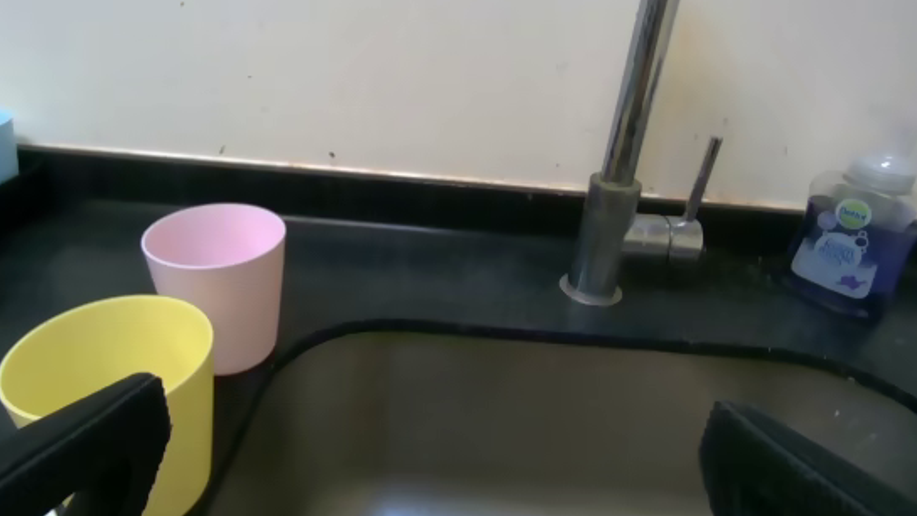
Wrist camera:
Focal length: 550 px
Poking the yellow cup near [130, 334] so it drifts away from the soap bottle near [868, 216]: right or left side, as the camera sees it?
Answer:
Right.
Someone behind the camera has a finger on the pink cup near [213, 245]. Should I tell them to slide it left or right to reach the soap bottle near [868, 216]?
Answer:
Right.
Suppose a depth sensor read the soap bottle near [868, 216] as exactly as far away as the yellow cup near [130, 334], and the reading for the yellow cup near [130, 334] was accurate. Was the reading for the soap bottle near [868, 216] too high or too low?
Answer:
Too low.
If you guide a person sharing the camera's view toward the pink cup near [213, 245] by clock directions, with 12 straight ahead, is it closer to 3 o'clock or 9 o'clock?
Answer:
9 o'clock.
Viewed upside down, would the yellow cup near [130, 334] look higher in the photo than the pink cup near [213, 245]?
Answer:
Yes.
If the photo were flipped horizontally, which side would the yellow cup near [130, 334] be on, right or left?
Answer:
Right.
